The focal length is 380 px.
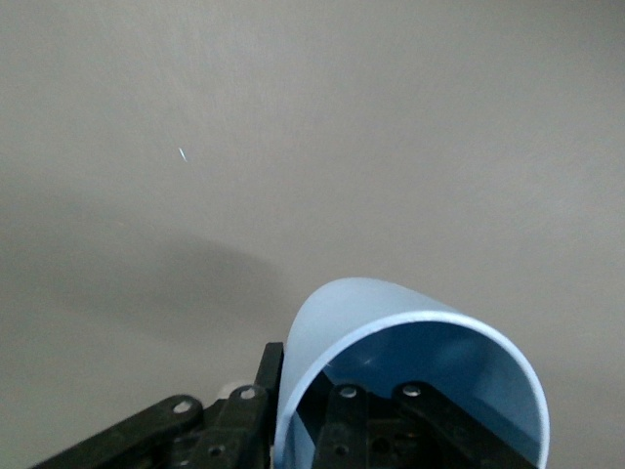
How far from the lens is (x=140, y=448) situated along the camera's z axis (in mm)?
95

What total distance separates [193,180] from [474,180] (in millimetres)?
223

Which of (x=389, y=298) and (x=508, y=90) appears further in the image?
(x=508, y=90)

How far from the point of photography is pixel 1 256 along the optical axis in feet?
1.00

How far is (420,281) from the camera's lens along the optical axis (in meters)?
0.31

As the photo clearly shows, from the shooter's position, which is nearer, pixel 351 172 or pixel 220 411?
pixel 220 411

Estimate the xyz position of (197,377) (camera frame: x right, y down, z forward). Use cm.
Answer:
(-10.0, 11.8, 32.0)

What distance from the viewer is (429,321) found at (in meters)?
0.20

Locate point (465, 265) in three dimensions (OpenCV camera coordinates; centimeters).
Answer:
(12.3, 2.2, 31.1)

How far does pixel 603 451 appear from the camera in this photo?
33.4 cm

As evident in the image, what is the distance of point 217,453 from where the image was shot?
0.09m

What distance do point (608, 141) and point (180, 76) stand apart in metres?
0.34

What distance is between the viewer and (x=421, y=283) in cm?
31.2

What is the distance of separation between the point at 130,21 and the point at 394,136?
0.22 m

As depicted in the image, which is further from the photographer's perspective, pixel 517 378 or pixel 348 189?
pixel 348 189

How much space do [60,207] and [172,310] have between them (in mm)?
121

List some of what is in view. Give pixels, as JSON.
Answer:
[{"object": "cup", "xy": [361, 313]}]

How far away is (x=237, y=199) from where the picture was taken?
0.30 meters
